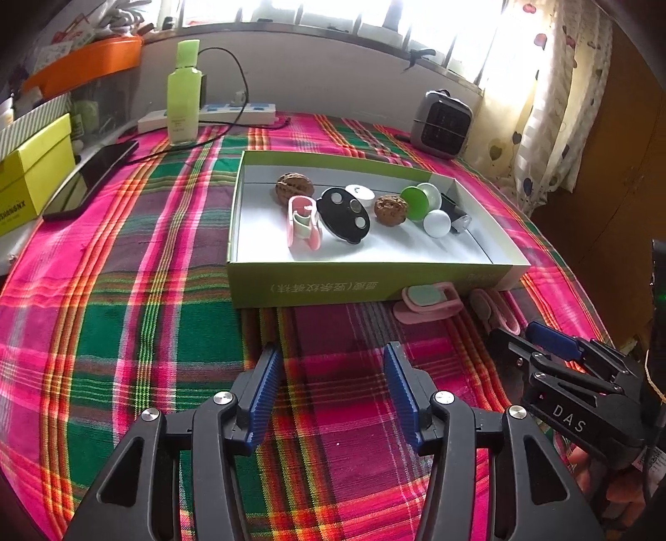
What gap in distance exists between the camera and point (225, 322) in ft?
0.431

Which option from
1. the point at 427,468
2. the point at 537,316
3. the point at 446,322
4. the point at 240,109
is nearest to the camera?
the point at 427,468

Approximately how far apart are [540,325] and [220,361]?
0.764ft

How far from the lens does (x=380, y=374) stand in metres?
0.131

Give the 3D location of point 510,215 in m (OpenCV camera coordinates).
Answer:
(0.301, -0.115, 0.349)

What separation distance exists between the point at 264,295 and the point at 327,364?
1.92 inches

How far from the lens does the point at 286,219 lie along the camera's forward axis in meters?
0.196

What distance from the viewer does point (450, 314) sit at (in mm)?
159

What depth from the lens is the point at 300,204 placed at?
0.189m

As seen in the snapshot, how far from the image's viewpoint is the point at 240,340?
127mm

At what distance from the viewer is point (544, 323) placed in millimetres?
190

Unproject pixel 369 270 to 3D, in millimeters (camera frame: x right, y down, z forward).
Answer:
(19, -7, 133)

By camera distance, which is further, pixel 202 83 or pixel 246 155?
pixel 202 83

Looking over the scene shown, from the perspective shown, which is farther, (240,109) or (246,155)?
(240,109)

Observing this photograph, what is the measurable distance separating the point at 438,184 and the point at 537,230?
0.263 metres

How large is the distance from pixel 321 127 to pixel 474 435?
1.575ft

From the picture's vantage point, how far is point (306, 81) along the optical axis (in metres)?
0.465

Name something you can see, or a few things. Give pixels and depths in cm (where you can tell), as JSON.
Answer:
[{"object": "power strip", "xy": [208, 115], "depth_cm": 31.9}, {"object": "black disc", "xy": [344, 214], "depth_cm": 18.7}, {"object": "phone", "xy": [92, 179]}, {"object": "pink clip", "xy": [303, 223], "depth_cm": 17.9}, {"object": "green-sided cardboard tray", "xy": [375, 287], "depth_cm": 14.7}, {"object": "green bottle", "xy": [183, 94], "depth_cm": 21.8}]
